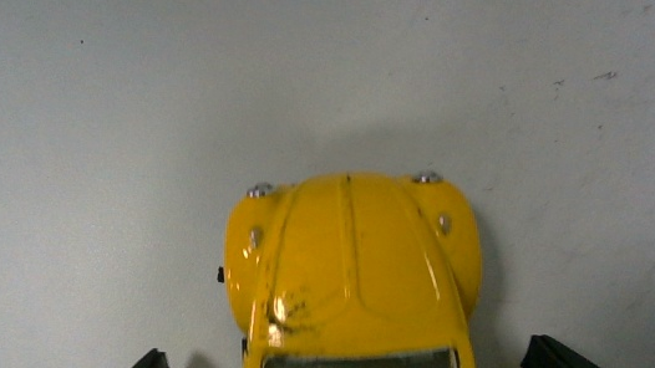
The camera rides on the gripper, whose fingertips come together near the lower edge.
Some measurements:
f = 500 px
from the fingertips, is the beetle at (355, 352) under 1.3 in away Yes
